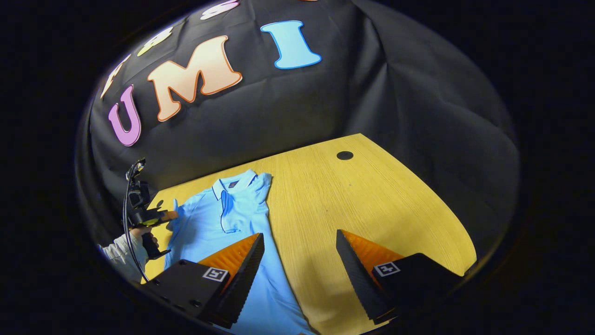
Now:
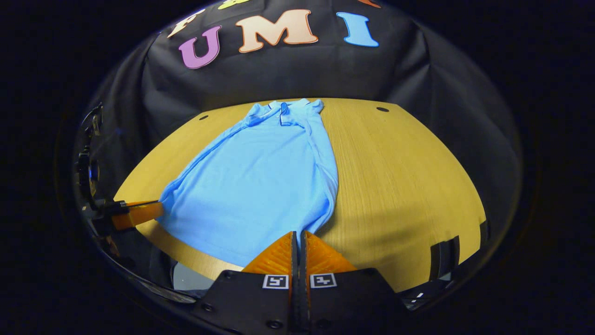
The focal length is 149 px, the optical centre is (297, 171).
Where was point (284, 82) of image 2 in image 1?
[221, 147]
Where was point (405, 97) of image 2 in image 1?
[366, 119]
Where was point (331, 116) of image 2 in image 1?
[280, 197]
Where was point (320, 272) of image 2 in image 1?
on the gripper
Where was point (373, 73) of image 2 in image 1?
[324, 102]
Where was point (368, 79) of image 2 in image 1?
[320, 113]
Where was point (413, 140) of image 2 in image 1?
[394, 211]
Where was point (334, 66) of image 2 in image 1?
[272, 110]
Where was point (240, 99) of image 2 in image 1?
[186, 174]
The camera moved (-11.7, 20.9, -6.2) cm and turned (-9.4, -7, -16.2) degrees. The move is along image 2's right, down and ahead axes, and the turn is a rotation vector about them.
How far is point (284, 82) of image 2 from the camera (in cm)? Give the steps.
In image 1: (221, 147)
Lens distortion: too large to triangulate
Depth by eye ≈ 56.5 cm
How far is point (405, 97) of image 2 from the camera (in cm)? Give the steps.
In image 1: (366, 119)
Lens distortion: too large to triangulate
Depth by eye ≈ 54.4 cm
